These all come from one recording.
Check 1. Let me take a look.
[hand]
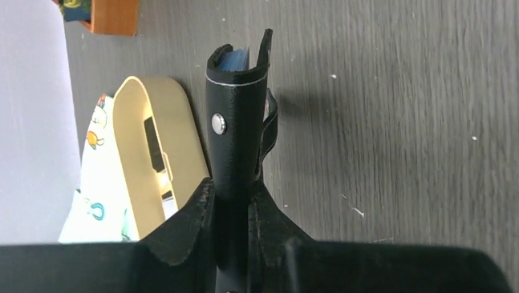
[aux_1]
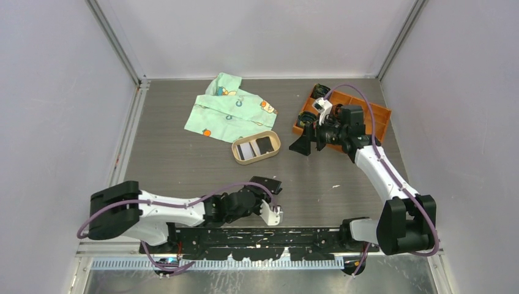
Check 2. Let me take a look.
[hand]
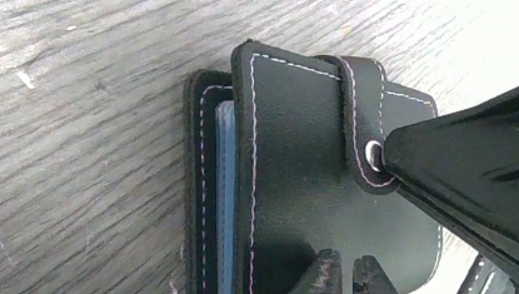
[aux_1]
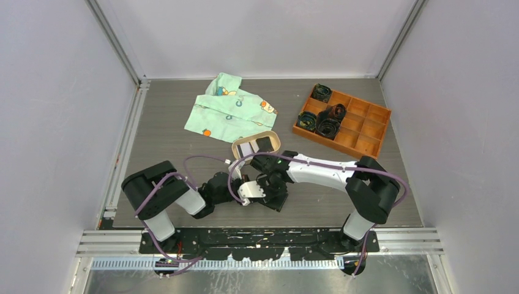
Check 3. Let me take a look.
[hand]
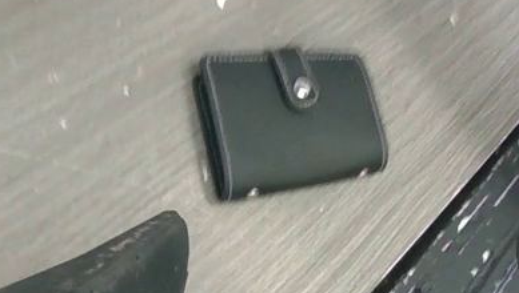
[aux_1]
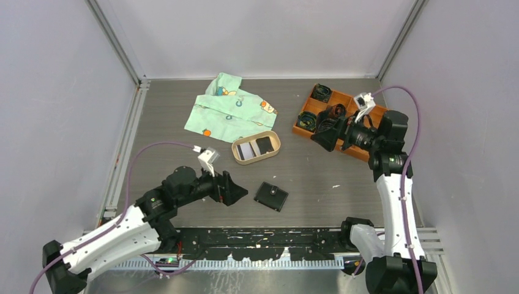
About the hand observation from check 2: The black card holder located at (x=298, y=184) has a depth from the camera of 13.5 centimeters.
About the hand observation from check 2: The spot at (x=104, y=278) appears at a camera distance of 11.5 centimeters.
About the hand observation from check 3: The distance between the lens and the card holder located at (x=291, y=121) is 32.3 centimeters.
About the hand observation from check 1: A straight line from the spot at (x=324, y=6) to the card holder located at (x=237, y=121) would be 12.9 centimeters long.
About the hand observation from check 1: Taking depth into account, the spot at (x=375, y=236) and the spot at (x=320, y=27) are 12.2 centimeters apart.
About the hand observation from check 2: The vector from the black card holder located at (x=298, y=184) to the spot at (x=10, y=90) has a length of 6.4 centimeters.
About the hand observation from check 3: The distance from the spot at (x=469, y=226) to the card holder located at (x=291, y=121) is 15.6 centimeters.
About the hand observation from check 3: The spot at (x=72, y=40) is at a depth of 30.5 centimeters.
